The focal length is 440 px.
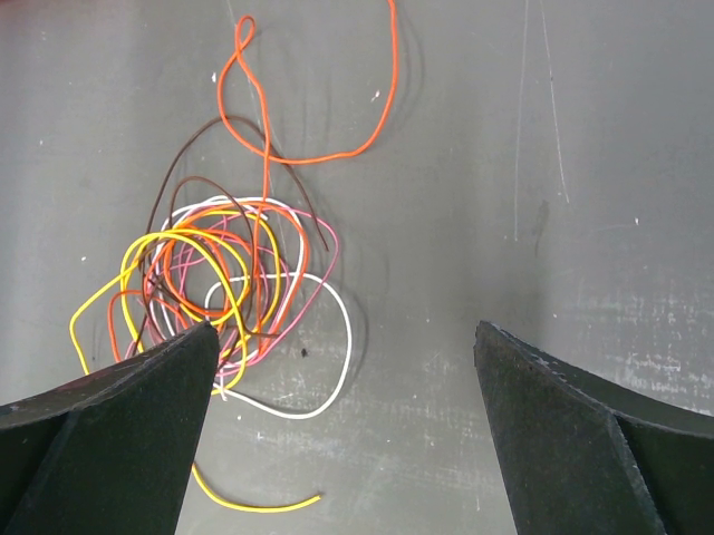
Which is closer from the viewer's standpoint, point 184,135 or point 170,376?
point 170,376

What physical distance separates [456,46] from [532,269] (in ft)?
0.387

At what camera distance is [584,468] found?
0.262 feet

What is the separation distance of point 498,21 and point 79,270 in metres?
0.314

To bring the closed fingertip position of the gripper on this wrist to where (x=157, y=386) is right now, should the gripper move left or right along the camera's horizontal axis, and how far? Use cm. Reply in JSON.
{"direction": "left", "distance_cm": 4.2}

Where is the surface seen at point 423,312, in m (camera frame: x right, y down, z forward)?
(0.033, 0.021, 0.218)

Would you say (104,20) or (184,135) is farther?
(104,20)

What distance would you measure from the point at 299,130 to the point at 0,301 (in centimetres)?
29.1

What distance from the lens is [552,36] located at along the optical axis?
0.202 m

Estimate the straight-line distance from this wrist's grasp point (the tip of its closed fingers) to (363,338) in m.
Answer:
0.082

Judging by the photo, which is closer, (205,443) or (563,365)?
(563,365)

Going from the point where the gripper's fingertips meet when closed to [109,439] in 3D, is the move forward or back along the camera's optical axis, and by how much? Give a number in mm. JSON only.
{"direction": "back", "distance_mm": 68}

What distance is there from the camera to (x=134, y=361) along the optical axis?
103mm

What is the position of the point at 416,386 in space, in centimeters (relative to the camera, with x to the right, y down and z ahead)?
(3.0, 5.7, 21.7)

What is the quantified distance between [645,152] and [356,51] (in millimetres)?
152

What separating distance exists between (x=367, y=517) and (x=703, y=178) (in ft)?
0.718

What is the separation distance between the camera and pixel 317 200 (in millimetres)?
244

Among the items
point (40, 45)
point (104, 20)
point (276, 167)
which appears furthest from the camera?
point (40, 45)

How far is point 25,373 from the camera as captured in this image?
332 millimetres

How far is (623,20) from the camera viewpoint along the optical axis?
7.51 inches

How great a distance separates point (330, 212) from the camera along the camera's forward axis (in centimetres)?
24.0

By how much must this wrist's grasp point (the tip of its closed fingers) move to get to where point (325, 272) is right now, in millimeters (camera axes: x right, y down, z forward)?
(-14, -19, 90)

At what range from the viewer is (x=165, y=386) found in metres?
0.105

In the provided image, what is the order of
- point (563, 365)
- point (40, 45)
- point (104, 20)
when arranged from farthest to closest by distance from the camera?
point (40, 45), point (104, 20), point (563, 365)

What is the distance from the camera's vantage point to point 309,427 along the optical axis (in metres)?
0.238

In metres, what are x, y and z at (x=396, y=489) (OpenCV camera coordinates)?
(0.020, 0.110, 0.218)

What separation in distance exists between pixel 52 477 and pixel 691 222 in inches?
8.70
